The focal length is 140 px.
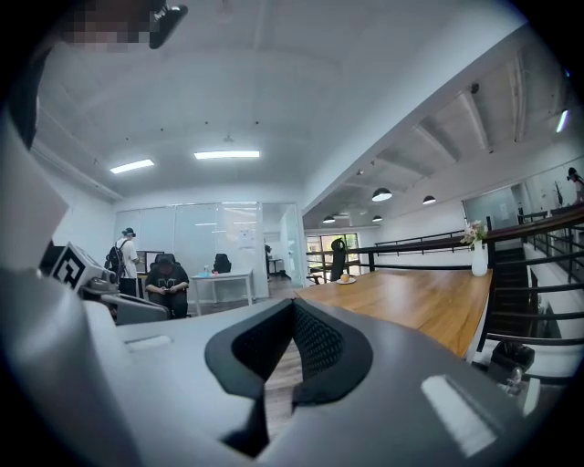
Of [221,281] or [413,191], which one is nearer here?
[221,281]

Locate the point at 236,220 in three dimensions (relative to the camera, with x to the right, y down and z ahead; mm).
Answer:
(-1381, -303, 3238)

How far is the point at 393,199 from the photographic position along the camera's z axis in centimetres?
568.7

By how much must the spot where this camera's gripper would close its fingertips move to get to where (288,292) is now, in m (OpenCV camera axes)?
(-0.099, 1.517, 3.327)

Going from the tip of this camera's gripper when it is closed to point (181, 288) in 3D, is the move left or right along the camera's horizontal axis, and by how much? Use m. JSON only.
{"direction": "left", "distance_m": 1.644}

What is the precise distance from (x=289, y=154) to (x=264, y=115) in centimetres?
119.0

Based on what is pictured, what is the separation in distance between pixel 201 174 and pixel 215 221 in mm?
1397

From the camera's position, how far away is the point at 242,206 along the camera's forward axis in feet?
10.892

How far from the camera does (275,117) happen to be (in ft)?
7.602

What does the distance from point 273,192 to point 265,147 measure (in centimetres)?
116.2

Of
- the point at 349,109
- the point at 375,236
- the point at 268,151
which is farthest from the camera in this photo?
the point at 375,236

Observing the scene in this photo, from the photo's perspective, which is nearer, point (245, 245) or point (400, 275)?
point (400, 275)

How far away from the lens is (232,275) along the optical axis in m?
2.103

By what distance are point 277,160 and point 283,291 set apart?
3.559m

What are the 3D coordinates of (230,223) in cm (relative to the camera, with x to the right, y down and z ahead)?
(-152.6, -21.2, 318.5)

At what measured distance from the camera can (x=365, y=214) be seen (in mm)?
6189

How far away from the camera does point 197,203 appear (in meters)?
3.018

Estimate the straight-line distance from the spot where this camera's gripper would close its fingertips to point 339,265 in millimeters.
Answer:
1662

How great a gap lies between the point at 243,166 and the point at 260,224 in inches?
65.06

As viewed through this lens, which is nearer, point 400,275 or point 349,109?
point 400,275

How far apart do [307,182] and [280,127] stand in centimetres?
145.3

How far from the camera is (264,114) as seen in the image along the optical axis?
221.9 centimetres

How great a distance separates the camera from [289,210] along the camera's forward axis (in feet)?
13.505

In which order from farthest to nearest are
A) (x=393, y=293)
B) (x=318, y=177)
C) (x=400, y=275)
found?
(x=318, y=177) > (x=400, y=275) > (x=393, y=293)

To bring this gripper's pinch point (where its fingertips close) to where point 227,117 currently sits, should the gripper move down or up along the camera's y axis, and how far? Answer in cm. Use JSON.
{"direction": "up", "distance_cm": 236.8}

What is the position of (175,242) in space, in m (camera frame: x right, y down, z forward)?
(-2.874, 0.236, 2.771)

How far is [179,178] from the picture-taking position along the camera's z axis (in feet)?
9.691
